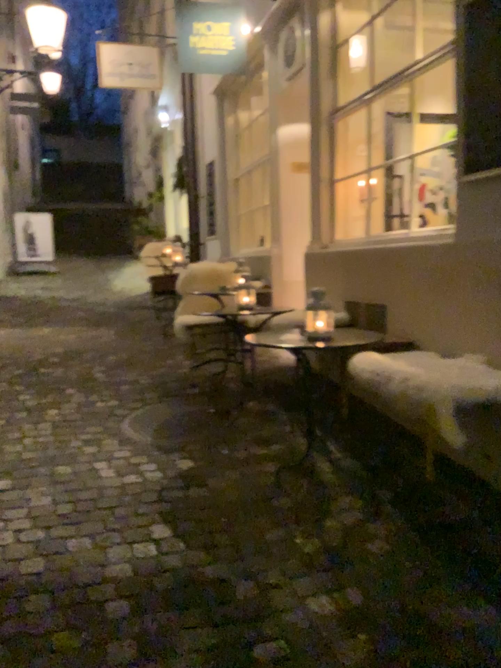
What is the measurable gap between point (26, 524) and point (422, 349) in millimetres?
2024

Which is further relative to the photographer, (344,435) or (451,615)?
(344,435)

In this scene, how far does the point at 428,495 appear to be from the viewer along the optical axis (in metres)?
2.47

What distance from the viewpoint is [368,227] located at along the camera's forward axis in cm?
390

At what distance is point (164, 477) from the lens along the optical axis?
2734 millimetres

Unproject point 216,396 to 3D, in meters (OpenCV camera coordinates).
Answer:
(-0.23, 0.48, 3.87)

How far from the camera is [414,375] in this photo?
242cm

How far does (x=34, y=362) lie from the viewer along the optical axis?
4527mm

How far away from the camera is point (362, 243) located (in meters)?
3.52

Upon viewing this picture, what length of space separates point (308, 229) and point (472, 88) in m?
2.08

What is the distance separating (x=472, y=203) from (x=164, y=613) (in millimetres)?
2040

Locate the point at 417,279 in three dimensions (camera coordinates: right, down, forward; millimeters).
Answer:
(880, -248, 2934)

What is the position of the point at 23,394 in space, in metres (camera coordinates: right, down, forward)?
(-1.53, 0.46, 3.81)

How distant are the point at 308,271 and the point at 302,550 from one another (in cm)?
248

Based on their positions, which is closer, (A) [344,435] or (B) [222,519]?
(B) [222,519]

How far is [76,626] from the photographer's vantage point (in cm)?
172

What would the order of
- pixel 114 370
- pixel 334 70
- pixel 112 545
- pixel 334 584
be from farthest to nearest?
pixel 114 370 > pixel 334 70 > pixel 112 545 > pixel 334 584

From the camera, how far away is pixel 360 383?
2.68 metres

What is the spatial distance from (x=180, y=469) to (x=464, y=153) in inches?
79.0

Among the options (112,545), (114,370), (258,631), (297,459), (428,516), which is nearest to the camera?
(258,631)

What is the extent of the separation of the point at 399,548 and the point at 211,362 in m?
2.72

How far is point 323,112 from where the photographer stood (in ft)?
13.8

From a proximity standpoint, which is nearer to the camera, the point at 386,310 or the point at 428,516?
the point at 428,516
